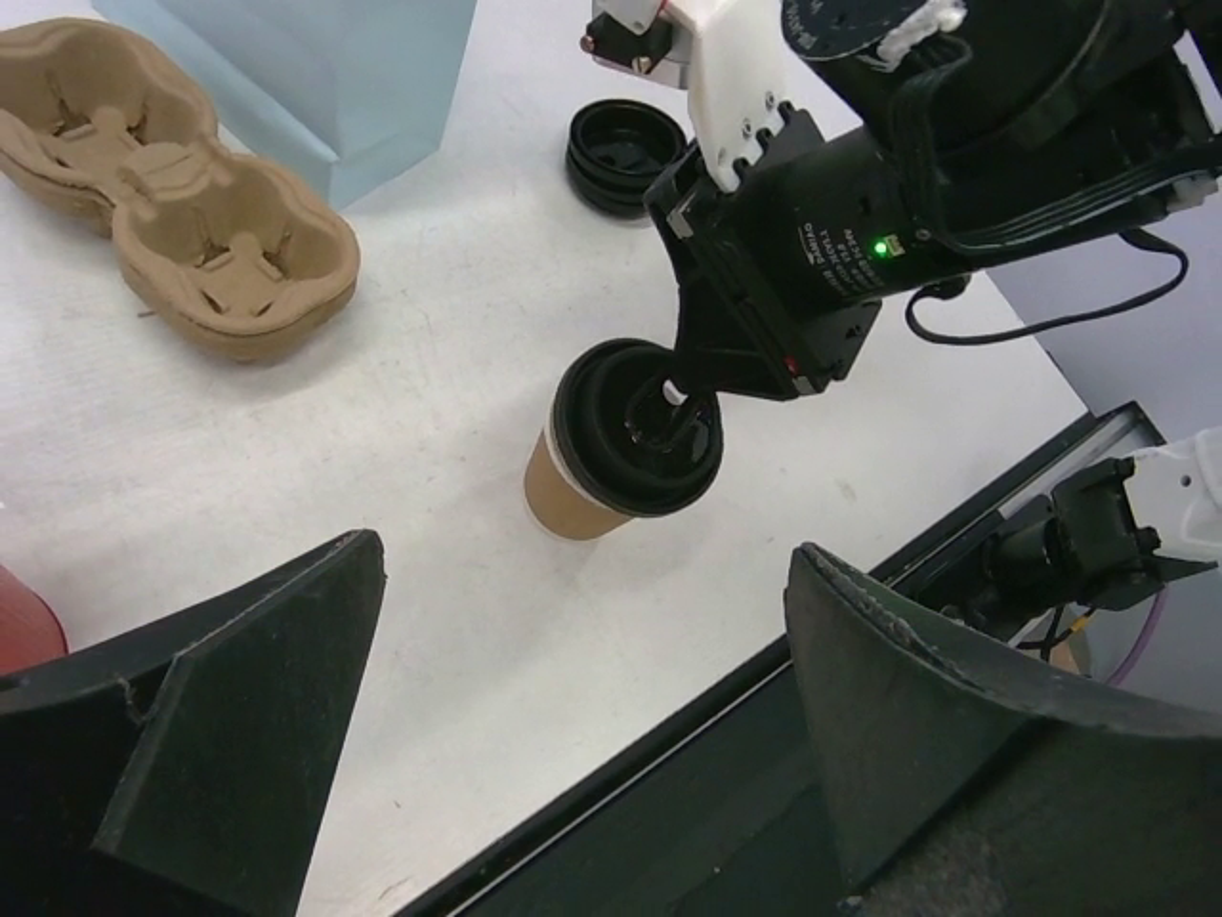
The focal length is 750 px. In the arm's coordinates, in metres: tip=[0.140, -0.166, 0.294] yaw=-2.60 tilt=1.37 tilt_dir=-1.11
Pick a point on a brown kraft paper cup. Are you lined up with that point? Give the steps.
Brown kraft paper cup: pixel (556, 501)
Going straight down, the gripper lands at: (391, 730)
Offset right in the picture ≈ 0.065 m
Offset up in the picture ≈ 0.118 m
Picture right, in the arm's axes = (cos(yaw), sin(yaw)) = (cos(-2.60), sin(-2.60)) = (-0.857, -0.516)
Picture up, in the arm's axes = (-sin(yaw), cos(yaw)) = (0.516, -0.857)
Move = offset right · picture right + offset up · picture up = 0.065 · (-0.857, -0.516) + 0.118 · (0.516, -0.857) = (0.005, -0.135) m
New position = tip + move = (0.140, -0.166) + (0.005, -0.135) = (0.145, -0.301) m
Distance to move = √(0.005² + (-0.135)²) = 0.135 m
Lined up (within 0.02 m)? 0.135 ≥ 0.02, so no
